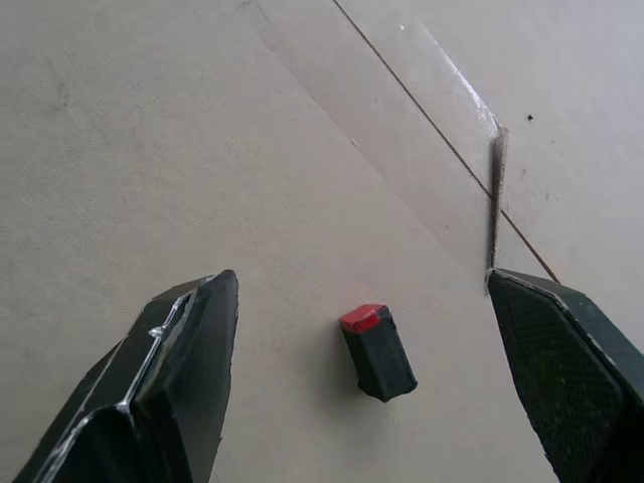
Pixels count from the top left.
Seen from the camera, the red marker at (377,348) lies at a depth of 0.139 metres.
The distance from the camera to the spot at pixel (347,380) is 0.146 metres.
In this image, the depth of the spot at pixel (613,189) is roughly 0.188 metres.
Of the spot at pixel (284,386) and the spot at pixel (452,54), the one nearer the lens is the spot at pixel (284,386).
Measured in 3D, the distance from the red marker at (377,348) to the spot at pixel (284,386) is 0.036 metres.
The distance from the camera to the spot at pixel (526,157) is 0.177 metres.
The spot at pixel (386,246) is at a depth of 0.156 metres.
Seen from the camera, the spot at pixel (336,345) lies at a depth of 0.147 metres.
